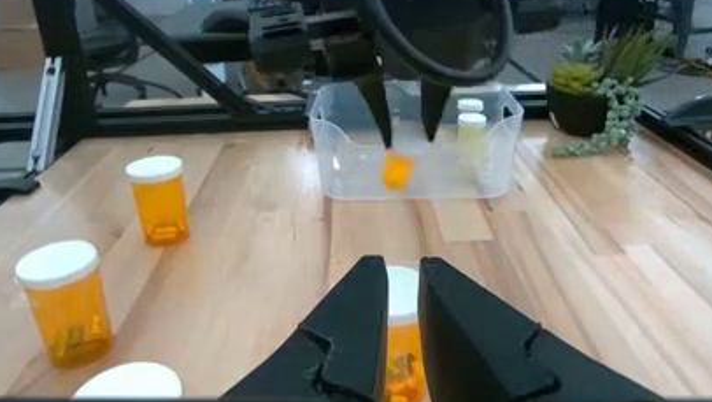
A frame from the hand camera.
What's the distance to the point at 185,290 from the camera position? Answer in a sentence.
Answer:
The distance between the lens and the point at 185,290 is 16.4 inches.
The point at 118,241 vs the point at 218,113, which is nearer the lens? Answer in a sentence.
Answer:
In this photo, of the point at 118,241 and the point at 218,113, the one closer to the camera is the point at 118,241.
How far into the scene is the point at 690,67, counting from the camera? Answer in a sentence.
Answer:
The camera is separated from the point at 690,67 by 150.6 inches.
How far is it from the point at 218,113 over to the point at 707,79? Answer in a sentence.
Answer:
The straight-line distance between the point at 218,113 and the point at 707,79 is 148.6 inches.
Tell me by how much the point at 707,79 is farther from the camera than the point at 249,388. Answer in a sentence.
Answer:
The distance from the camera to the point at 707,79 exceeds that to the point at 249,388 by 138.8 inches.
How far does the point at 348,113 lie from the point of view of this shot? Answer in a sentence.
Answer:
Relative to the camera, the point at 348,113 sits at a depth of 24.9 inches.
